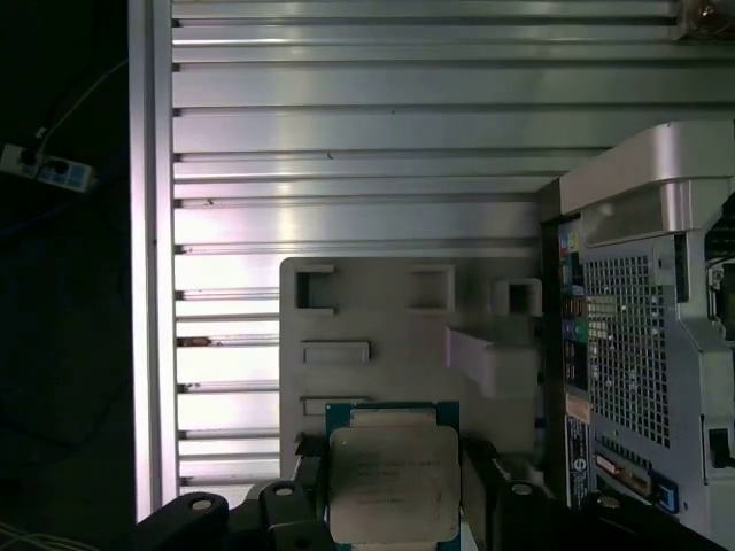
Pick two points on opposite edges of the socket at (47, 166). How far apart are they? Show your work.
Physical size ≈ 7.1 cm
Edge pixels: (43, 183), (51, 156)
Size in pixels = √((51 − 43)² + (183 − 156)²) = 28 px
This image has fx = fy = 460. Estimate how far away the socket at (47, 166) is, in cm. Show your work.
Depth = focal length × physical size / size in pixels = 460 × 7.1 / 28 = 116.6 cm
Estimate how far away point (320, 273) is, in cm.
38.5
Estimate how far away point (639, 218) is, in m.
0.27
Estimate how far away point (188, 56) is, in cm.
39.2
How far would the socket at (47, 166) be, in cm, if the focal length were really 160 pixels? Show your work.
Depth = focal length × physical size / size in pixels = 160 × 7.1 / 28 = 40.6 cm
